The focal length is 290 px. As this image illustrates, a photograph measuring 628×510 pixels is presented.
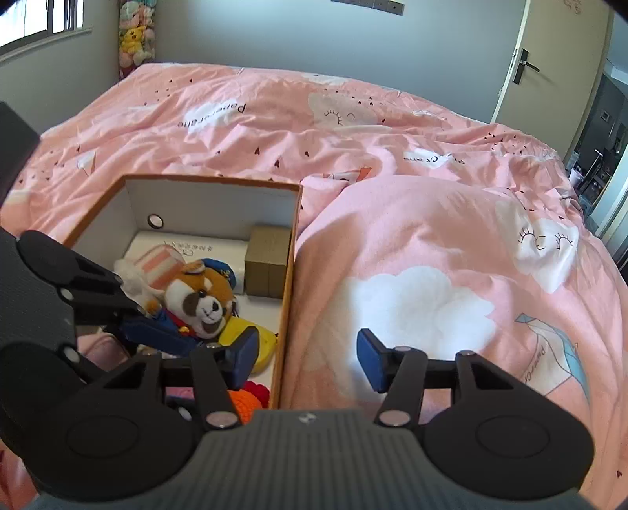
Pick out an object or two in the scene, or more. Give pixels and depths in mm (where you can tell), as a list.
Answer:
- orange yarn ball [245, 399]
- brown carton [267, 255]: 299 mm
- pink duvet [392, 235]: 266 mm
- door [550, 58]
- striped plush [156, 262]: 264 mm
- yellow disc [265, 346]

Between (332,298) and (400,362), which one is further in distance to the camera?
(332,298)

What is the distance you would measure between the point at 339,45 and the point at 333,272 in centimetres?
176.3

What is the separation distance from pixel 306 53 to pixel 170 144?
1.462 metres

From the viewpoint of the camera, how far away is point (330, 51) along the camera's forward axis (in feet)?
4.762

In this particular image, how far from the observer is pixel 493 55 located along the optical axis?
1.184m

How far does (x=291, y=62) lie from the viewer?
60.07 inches

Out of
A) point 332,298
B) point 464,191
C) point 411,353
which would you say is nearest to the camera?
point 411,353

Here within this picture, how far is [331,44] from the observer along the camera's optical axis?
141.6cm

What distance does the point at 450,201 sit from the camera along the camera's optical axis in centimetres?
32.9

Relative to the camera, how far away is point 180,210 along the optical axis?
1.058 ft

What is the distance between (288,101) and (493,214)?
1.715 feet

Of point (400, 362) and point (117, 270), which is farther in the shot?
point (117, 270)

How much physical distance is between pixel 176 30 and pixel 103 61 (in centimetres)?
52.9

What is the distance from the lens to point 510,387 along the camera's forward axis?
60mm

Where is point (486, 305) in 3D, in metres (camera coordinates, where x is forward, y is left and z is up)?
(0.191, -0.132, -0.030)

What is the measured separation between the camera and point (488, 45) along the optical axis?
1.154 metres

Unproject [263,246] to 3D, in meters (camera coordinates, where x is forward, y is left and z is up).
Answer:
(0.307, 0.048, 0.019)
